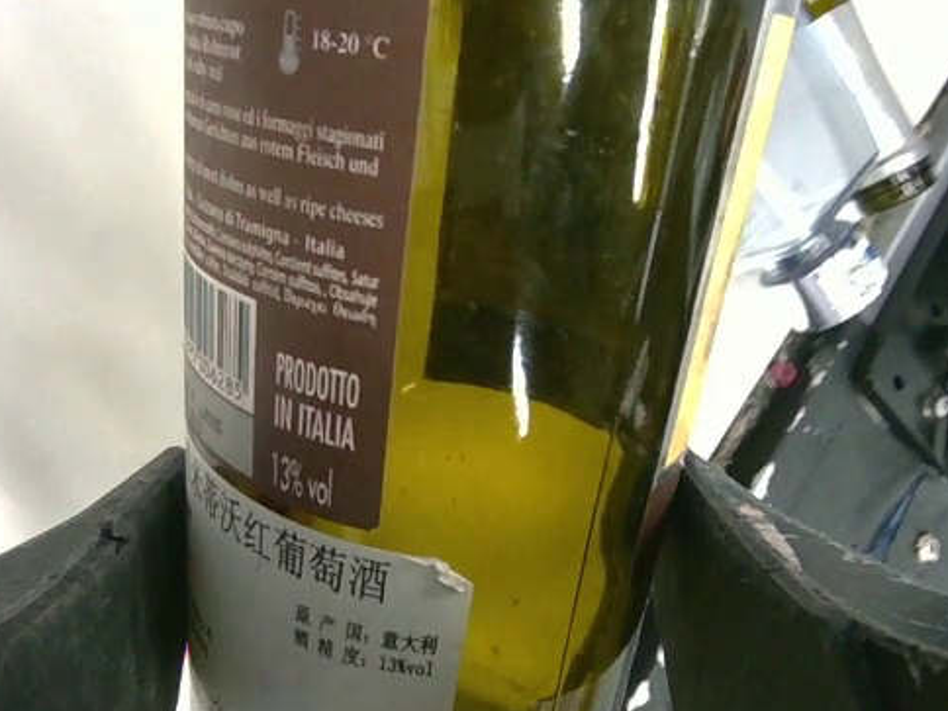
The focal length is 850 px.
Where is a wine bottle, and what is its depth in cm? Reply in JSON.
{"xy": [486, 53], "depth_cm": 7.8}
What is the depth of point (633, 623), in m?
0.11
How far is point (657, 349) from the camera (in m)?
0.10
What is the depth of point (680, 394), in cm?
10.0
